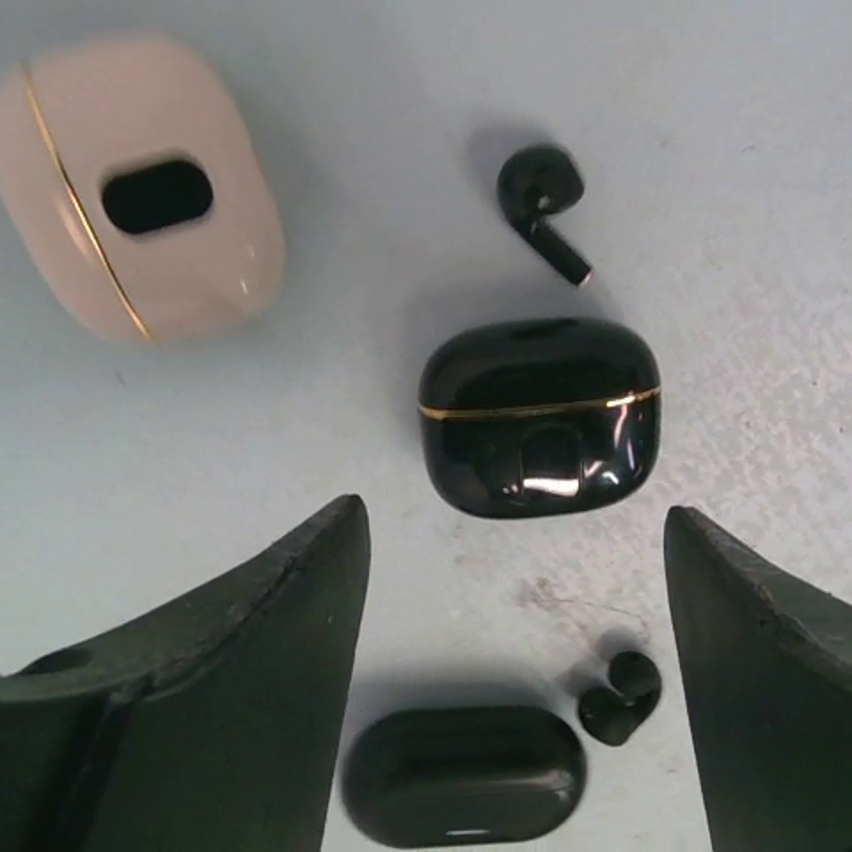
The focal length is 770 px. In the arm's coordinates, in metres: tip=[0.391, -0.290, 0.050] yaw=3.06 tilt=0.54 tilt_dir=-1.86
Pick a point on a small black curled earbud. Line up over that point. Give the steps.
Small black curled earbud: pixel (540, 185)
Where the gripper would land: (502, 490)
Gap right in the image ≈ 0.010 m
Gap up in the image ≈ 0.061 m
Image right, in the arm's axes = (cos(yaw), sin(yaw)) = (cos(3.06), sin(3.06)) = (-0.997, 0.082)
Image up, in the arm's axes = (-sin(yaw), cos(yaw)) = (-0.082, -0.997)
Move = gap right · image right + gap up · image up = 0.010 · (-0.997, 0.082) + 0.061 · (-0.082, -0.997) = (-0.015, -0.060) m
Target = tip + move = (0.391, -0.290) + (-0.015, -0.060) = (0.376, -0.350) m
Distance to move = √((-0.015)² + (-0.060)²) = 0.062 m
Already lined up (within 0.02 m)? 0.062 ≥ 0.02, so no
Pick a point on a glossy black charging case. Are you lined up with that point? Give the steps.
Glossy black charging case: pixel (540, 400)
Where the gripper would land: (502, 490)
Gap right in the image ≈ 0.008 m
Gap up in the image ≈ 0.020 m
Image right, in the arm's axes = (cos(yaw), sin(yaw)) = (cos(3.06), sin(3.06)) = (-0.997, 0.082)
Image up, in the arm's axes = (-sin(yaw), cos(yaw)) = (-0.082, -0.997)
Move = gap right · image right + gap up · image up = 0.008 · (-0.997, 0.082) + 0.020 · (-0.082, -0.997) = (-0.010, -0.019) m
Target = tip + move = (0.391, -0.290) + (-0.010, -0.019) = (0.381, -0.309) m
Distance to move = √((-0.010)² + (-0.019)²) = 0.021 m
Lined up (within 0.02 m)? 0.021 ≥ 0.02, so no
